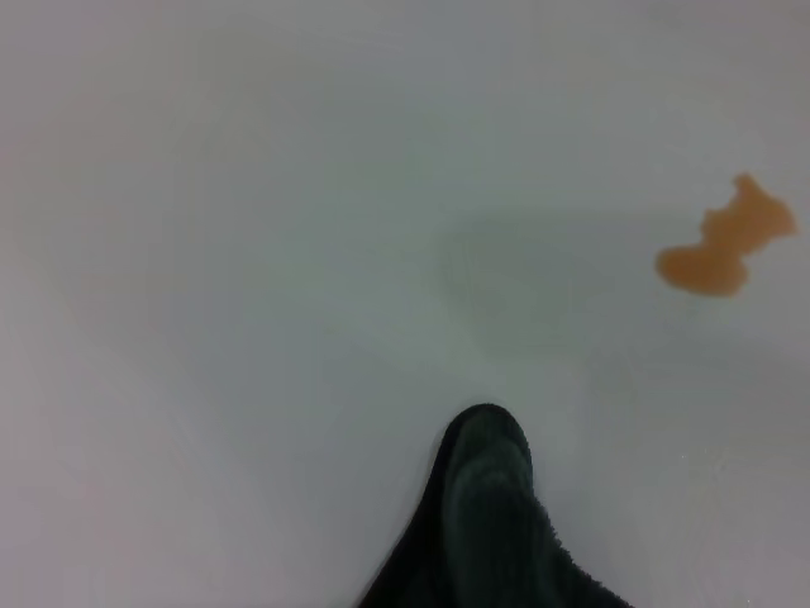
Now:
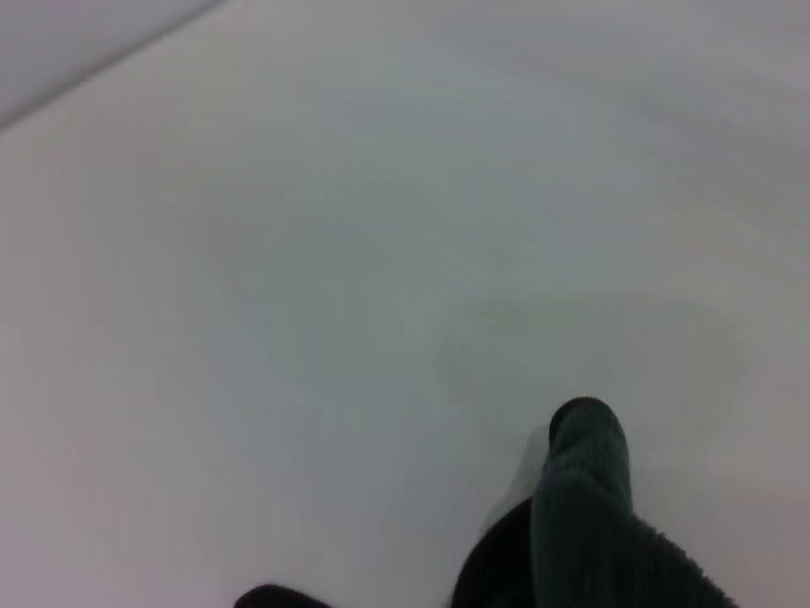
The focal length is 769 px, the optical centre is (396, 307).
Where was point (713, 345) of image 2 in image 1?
[700, 76]
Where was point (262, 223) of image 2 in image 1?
out of view
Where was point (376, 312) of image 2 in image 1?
[433, 46]
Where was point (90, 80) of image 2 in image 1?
out of view
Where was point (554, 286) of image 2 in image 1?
[577, 32]
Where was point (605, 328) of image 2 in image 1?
[616, 62]
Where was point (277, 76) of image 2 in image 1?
out of view
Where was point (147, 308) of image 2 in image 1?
[251, 37]
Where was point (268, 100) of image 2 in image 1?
out of view
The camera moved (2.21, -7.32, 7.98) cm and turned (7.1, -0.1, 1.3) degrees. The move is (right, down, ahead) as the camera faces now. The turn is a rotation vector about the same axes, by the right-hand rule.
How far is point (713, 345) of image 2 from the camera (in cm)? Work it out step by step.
In image 1: (700, 76)
Lens distortion: small
Without the rotation = (700, 76) rotated by (-7.1, 0.1, -1.3) degrees = (689, 170)
Disparity in y = 170 - 345 = -175 px
Pixels from centre = 170 - 307 = -137 px
Depth = (focal length × move down - pixels from centre × move ahead) / disparity = (769 × (-7.32) - (-137) × 7.98) / (-175) = (-5629.08 - (-1093.26)) / (-175) = -4535.82 / (-175) = 25.9 cm
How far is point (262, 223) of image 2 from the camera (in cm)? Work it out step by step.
In image 1: out of view, so can't triangulate
Estimated depth ≈ 29.7 cm
